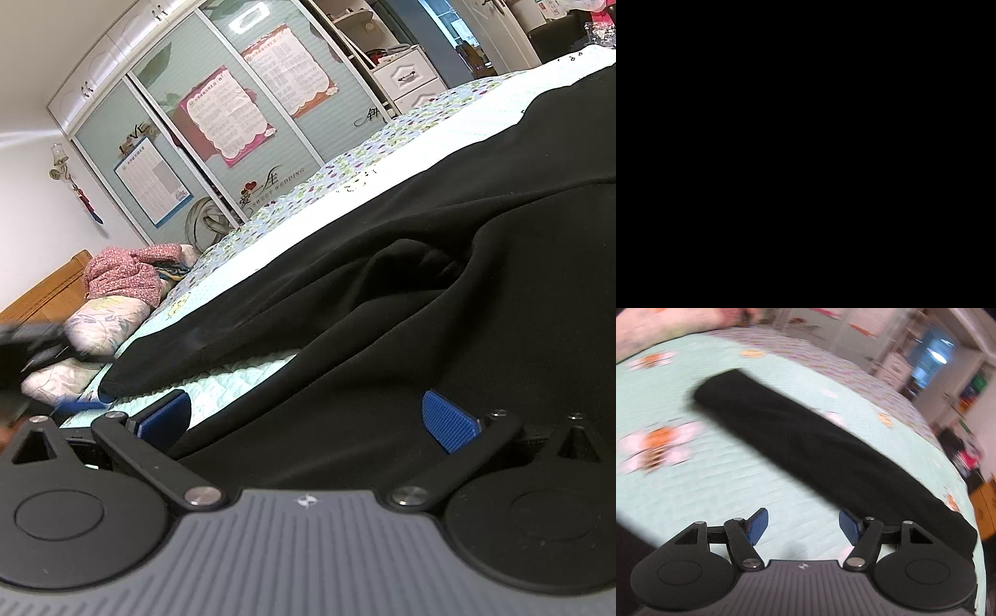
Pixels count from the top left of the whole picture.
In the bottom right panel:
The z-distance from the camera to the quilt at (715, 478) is 206 millimetres.
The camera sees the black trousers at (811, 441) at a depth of 313 millimetres.
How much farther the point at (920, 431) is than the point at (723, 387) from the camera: 527 millimetres.
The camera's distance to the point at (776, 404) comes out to 330 millimetres.
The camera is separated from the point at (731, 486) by 209 millimetres.
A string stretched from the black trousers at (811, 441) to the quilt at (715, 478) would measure 177 millimetres.
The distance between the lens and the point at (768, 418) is 300 millimetres.
